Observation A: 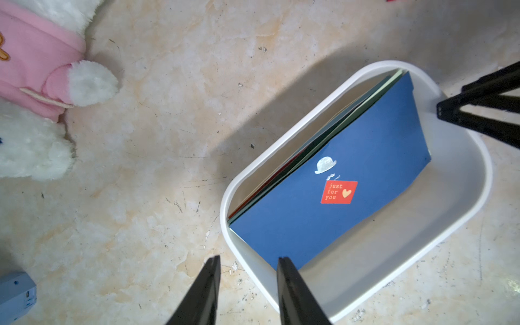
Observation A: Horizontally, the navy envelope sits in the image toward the right.
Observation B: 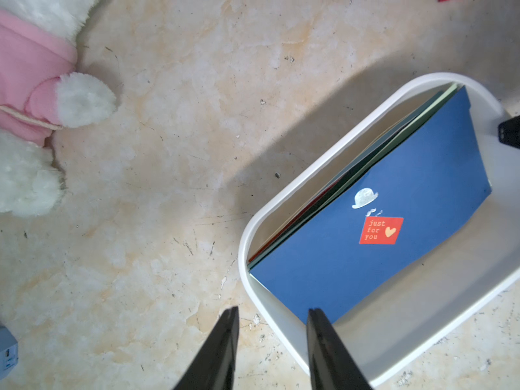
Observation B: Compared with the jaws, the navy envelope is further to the right in the image.
